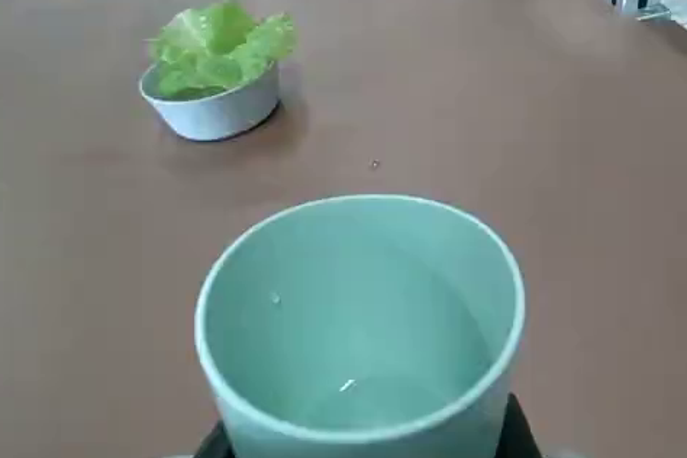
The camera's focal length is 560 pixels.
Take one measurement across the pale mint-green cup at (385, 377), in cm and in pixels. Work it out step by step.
Real size ≈ 5.5 cm
Edge pixels: (207, 377), (508, 377)
Size in pixels = 508 - 207 = 301 px
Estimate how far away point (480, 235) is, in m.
0.133
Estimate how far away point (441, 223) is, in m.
0.141
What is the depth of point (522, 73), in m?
0.495
